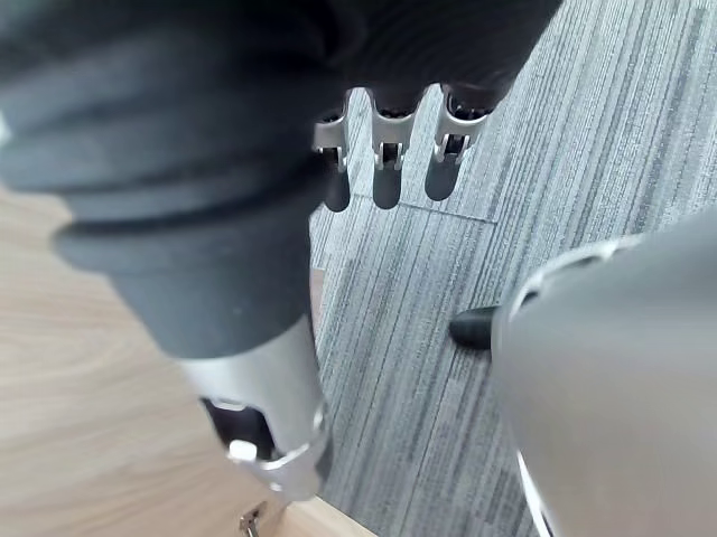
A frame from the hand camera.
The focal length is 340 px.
Operator: What's the camera-distance offset of point column 119, row 442 beyond point column 649, row 360 (cm)? Reply in plain English.
Robot: Looks like 20.3 centimeters.
Operator: What's the camera-distance offset of point column 177, row 426 beyond point column 40, row 434 (cm)? Reply in plain English.
Robot: Looks like 11.6 centimeters.
Operator: What's the camera-distance offset of point column 170, row 439 beyond point column 235, row 420 (cm)? Reply in plain English.
Robot: Looks like 31.4 centimeters.
Operator: Not the pixel distance, the real one: how far is point column 119, row 442 from point column 40, row 434 (cm)? Reply in plain English.
Robot: Looks like 7.2 centimeters.
Operator: How far does the camera sit from point column 601, row 229 (cm)? Reply in plain English.
Robot: It's roughly 51.8 centimeters from the lens.
Operator: Please estimate how far point column 601, row 229 lies from point column 649, row 360. In cm, please. Reply in plain English.
Robot: Best guess: 48.9 centimeters.
